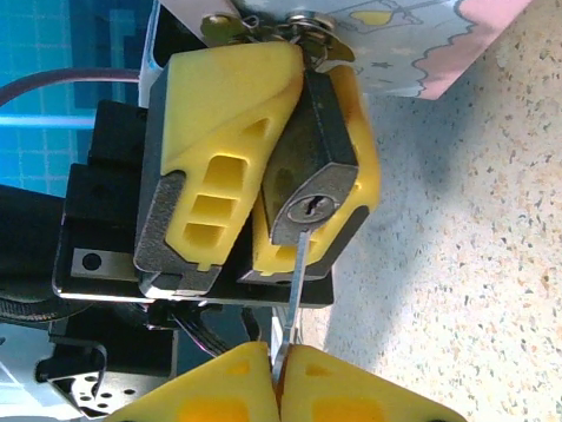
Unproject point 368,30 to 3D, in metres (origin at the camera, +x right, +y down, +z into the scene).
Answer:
(0.021, -0.043, 0.108)

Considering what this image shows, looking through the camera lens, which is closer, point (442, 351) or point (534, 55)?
point (534, 55)

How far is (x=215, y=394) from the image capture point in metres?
0.072

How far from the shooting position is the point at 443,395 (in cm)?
20.5

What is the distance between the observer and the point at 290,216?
105 millimetres

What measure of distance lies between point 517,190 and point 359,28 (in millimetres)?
85

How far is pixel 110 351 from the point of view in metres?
0.223

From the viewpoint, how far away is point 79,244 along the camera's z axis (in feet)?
0.513

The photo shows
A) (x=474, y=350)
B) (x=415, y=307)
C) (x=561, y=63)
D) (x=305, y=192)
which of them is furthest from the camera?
(x=415, y=307)

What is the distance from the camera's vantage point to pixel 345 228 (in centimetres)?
12.7

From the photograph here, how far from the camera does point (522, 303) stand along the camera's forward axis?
0.153m

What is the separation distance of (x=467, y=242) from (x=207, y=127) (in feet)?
0.419

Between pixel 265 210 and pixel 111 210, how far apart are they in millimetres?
74

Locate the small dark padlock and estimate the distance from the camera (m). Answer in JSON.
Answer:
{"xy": [303, 170], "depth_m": 0.099}

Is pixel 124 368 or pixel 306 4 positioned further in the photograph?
pixel 124 368

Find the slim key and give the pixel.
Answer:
(296, 288)

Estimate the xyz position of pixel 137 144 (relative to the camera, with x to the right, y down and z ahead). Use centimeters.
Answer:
(-5.4, -2.5, 17.1)

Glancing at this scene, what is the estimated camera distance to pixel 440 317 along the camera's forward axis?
0.208 m

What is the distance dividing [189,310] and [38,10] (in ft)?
1.966
